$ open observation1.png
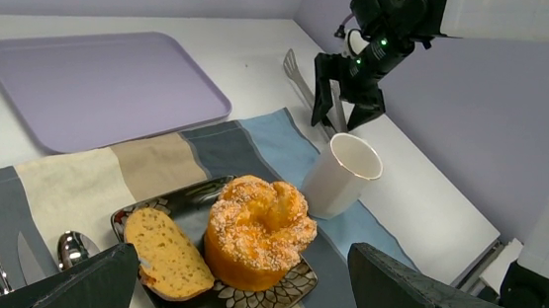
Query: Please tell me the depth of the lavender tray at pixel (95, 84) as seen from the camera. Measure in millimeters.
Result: That's 562 mm.
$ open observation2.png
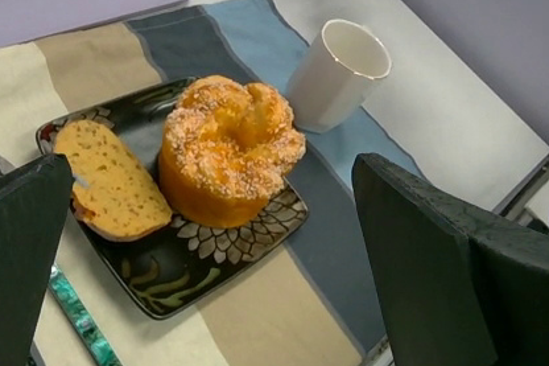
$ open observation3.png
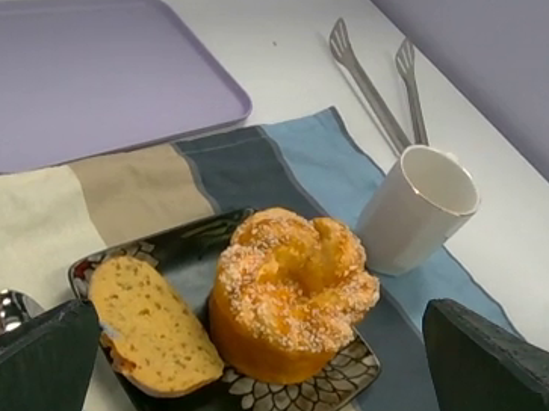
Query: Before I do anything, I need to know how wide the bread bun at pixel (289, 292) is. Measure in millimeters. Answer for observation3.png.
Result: I'd put it at 110 mm.
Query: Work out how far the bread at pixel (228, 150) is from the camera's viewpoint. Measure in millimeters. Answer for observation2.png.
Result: It's roughly 431 mm from the lens.
